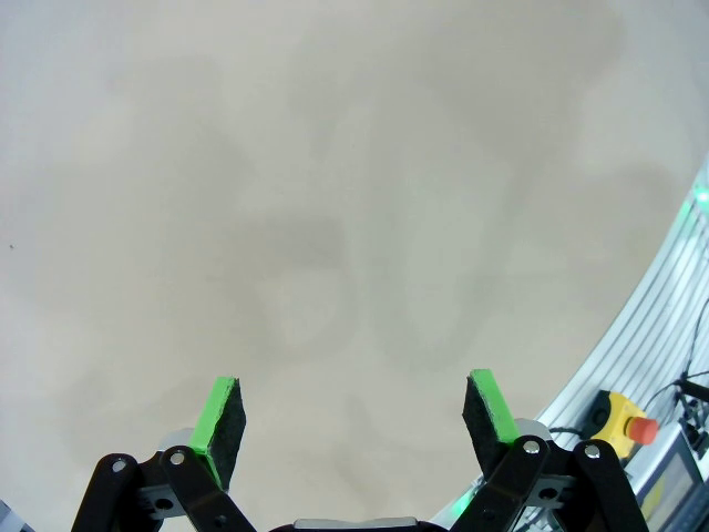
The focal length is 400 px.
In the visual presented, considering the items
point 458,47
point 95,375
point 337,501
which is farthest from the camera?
point 337,501

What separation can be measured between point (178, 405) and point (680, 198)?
512 millimetres

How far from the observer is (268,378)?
0.865ft

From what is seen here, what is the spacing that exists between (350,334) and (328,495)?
5.30 inches

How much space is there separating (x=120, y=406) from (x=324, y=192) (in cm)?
21.1

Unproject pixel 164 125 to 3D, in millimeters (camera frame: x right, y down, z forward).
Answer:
(-125, -97, 233)

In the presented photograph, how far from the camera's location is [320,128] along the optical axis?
0.253 metres

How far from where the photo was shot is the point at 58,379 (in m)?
0.234

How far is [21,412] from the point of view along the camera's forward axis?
0.228m

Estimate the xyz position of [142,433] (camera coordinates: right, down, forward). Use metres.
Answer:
(-0.155, 0.118, 0.250)

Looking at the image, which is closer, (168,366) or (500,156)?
(168,366)

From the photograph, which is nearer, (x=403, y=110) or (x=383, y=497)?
(x=403, y=110)

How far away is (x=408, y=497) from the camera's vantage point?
29.5cm

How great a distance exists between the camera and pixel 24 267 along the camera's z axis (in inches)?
8.70

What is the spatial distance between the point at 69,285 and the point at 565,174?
386mm

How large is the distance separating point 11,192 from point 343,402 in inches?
11.56

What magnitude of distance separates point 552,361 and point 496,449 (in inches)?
9.63

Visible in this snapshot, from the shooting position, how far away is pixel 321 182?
257 mm

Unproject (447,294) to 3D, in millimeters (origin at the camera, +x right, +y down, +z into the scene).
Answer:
(67, 15, 281)

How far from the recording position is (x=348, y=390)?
0.903ft

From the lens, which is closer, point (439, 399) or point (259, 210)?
point (259, 210)

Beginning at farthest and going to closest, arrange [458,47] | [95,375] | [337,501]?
[337,501] > [458,47] > [95,375]

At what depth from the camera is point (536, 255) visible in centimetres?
29.3
